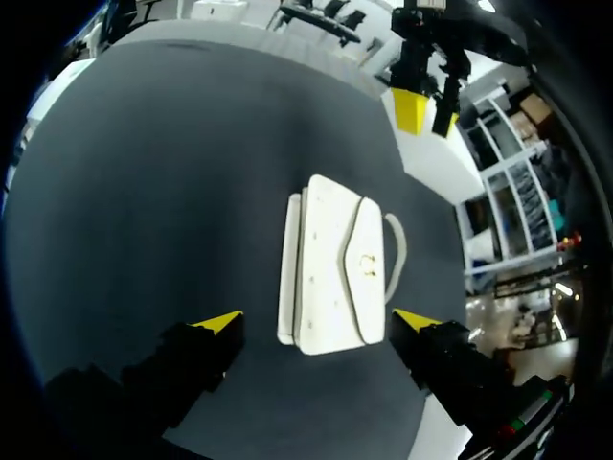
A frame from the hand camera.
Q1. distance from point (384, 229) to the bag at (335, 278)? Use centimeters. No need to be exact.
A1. 20

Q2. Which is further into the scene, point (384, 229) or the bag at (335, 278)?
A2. point (384, 229)

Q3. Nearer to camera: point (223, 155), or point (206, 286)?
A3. point (206, 286)

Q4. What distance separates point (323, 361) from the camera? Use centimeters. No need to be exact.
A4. 24

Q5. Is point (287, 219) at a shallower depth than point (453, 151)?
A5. yes

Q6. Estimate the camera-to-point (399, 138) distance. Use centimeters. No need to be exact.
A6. 50

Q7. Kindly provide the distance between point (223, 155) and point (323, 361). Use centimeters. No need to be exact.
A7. 32

